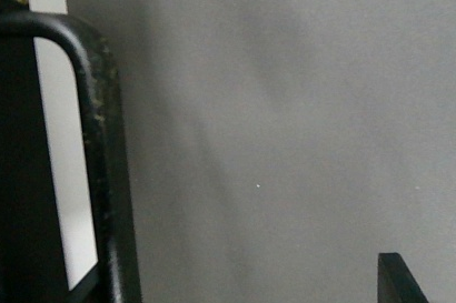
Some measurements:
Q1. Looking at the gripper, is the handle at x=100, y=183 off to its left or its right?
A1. Left.

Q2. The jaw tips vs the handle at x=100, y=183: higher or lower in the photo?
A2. Lower.

